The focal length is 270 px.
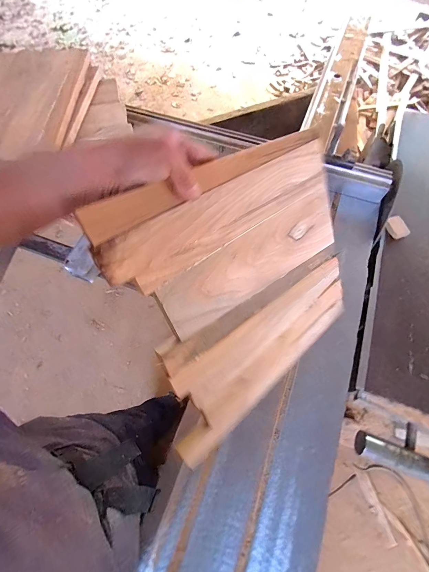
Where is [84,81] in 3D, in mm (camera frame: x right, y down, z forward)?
(-338, -532, 697)

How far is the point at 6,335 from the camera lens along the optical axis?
1531 mm

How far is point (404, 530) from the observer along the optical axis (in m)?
1.110

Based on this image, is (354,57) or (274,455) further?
(354,57)

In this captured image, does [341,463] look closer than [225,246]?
No

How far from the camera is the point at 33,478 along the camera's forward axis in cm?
26.1

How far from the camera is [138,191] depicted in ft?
0.946

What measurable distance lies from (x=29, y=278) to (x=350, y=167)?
179.5 centimetres

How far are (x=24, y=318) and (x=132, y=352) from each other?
27.22 inches

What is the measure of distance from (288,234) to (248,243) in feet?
0.306

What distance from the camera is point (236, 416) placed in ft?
1.523

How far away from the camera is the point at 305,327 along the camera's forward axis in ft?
1.785

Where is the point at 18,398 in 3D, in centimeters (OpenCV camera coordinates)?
(-97.7, 55.9, 135.1)

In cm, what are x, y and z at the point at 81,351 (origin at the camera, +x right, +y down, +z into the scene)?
(-73.3, 36.1, 149.1)

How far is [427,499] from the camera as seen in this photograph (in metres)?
1.167

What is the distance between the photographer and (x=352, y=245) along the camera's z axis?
27.57 inches

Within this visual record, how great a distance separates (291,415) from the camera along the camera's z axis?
55.0 cm

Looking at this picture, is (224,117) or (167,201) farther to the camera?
(224,117)

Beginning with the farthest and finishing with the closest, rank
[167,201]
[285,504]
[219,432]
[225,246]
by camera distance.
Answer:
[285,504] → [219,432] → [225,246] → [167,201]

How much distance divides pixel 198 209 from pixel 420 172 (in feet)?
2.750

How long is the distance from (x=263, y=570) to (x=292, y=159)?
26.92 inches

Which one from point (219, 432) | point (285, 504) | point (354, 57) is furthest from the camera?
point (354, 57)

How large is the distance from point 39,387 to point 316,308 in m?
1.471
